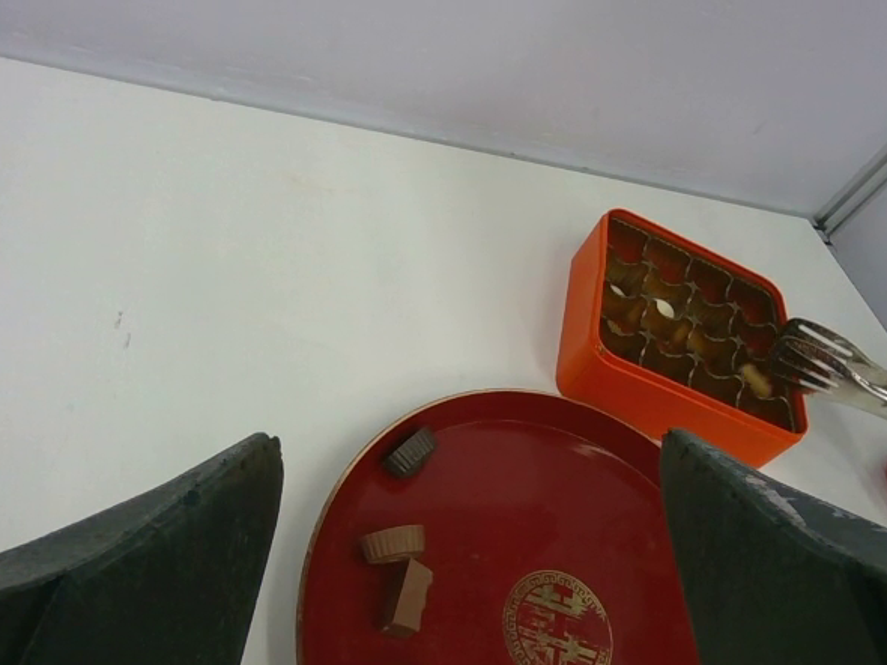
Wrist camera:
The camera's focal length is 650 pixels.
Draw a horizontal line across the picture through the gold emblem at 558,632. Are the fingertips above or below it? Above
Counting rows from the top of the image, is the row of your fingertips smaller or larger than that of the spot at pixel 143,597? Smaller
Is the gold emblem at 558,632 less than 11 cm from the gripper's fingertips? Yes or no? No
